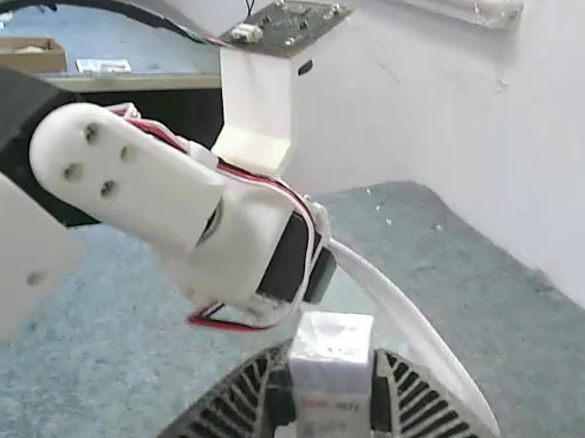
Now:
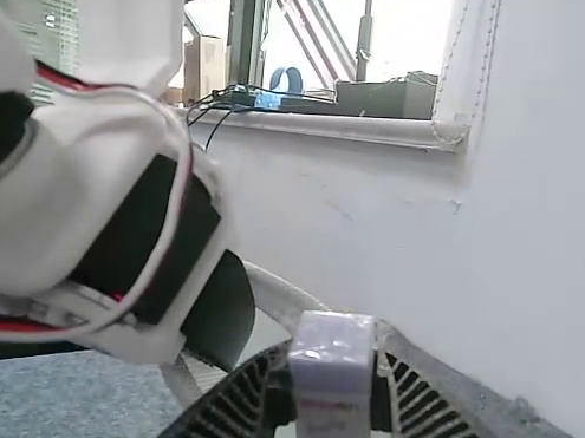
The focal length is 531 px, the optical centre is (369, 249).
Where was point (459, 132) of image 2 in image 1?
[511, 9]
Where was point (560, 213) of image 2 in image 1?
out of view
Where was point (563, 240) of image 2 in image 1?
out of view
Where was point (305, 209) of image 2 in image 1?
[355, 67]
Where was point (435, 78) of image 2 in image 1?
out of view
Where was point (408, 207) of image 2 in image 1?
[455, 80]
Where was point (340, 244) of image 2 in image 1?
[389, 109]
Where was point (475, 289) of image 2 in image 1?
[510, 170]
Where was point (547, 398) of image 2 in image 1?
[561, 272]
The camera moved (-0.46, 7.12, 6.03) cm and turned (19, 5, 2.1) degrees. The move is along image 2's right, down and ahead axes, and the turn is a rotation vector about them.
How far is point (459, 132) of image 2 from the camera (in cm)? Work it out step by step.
In image 1: (511, 9)
Lens distortion: small
Without the rotation = (511, 9) rotated by (-19, -5, -2.1) degrees = (447, 198)
Disparity in y = 198 - 132 = 66 px
Pixels from centre = 198 - 249 = -51 px
Depth = (focal length * move down - pixels from centre * move ahead) / disparity = (531 * 7.12 - (-51) * 6.03) / 66 = (3780.72 - (-307.53)) / 66 = 4088.25 / 66 = 61.9 cm
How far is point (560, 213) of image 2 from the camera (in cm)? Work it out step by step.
In image 1: out of view, so can't triangulate
Depth ≈ 51.1 cm
